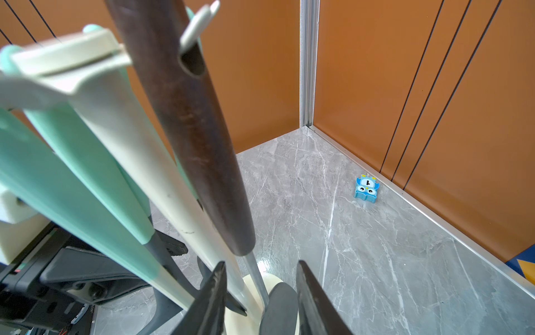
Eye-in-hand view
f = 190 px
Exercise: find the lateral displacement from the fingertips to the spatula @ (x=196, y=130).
22 millimeters left

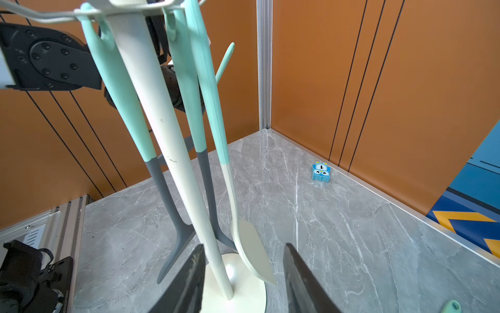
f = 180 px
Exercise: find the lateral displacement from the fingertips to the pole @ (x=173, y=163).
58 millimeters left

